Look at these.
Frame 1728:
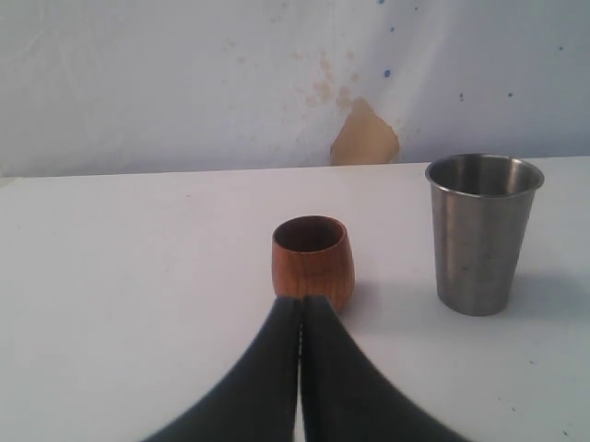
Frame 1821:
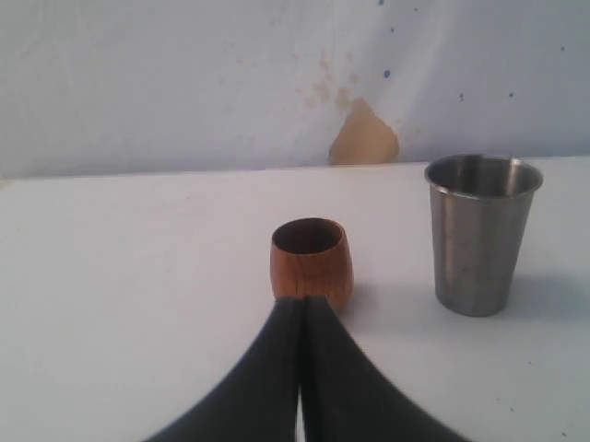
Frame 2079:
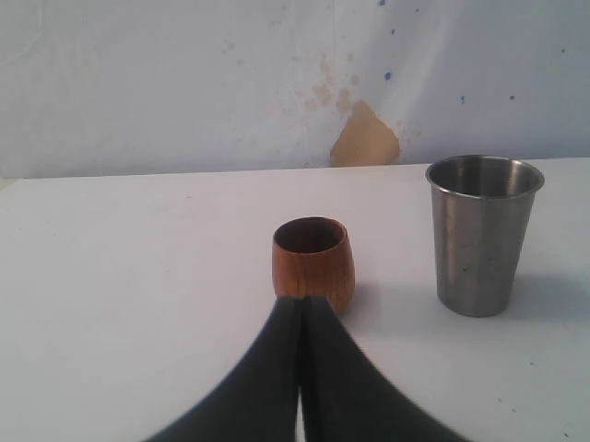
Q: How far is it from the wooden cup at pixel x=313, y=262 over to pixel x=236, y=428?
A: About 0.322 m apart.
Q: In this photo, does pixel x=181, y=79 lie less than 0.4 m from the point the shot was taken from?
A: no
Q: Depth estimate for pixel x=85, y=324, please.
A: The depth is 0.441 m.
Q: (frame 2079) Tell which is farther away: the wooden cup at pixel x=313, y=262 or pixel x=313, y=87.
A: Pixel x=313, y=87 is the more distant one.
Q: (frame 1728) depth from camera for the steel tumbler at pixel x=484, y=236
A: I'd say 0.352 m.
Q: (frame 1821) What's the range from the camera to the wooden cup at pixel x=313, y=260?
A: That's 0.382 m.
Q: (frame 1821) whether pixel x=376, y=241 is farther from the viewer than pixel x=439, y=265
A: yes
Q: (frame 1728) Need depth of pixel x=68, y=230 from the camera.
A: Around 0.629 m.
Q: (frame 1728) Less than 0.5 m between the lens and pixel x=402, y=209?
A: no
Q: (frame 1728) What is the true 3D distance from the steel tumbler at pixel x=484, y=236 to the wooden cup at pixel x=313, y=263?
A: Somewhere around 0.137 m.
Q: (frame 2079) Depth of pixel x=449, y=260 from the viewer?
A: Somewhere near 0.385 m.
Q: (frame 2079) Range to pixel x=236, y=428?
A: Estimated at 0.062 m.
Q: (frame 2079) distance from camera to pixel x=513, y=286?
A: It's roughly 0.430 m from the lens.
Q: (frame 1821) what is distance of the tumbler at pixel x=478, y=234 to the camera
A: The camera is 0.352 m from the tumbler at pixel x=478, y=234.
